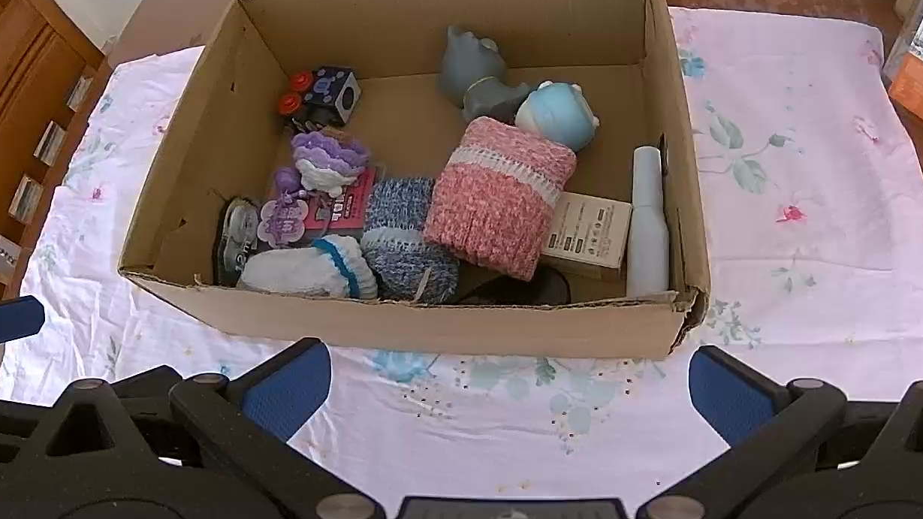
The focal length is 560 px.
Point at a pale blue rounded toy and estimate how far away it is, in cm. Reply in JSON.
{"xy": [558, 114], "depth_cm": 32.3}
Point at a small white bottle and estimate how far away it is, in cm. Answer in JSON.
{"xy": [650, 233], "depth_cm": 29.4}
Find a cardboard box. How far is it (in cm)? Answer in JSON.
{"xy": [570, 16], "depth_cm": 34.7}
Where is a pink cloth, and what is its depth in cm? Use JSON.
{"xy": [821, 226], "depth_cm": 31.0}
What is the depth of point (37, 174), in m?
0.526
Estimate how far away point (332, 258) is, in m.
0.286
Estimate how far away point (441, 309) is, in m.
0.216
